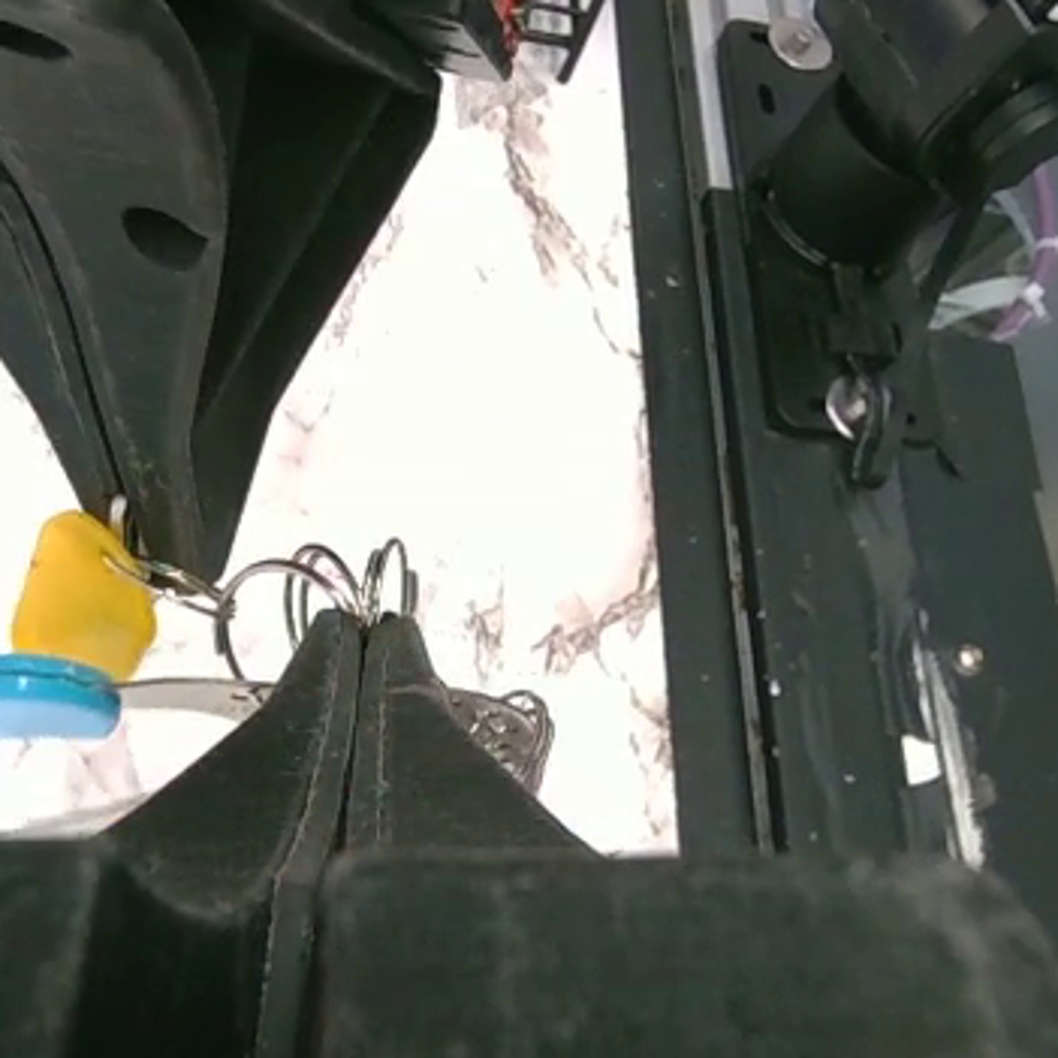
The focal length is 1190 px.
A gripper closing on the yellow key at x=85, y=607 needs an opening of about 2 centimetres.
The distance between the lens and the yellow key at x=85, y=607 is 16 centimetres.
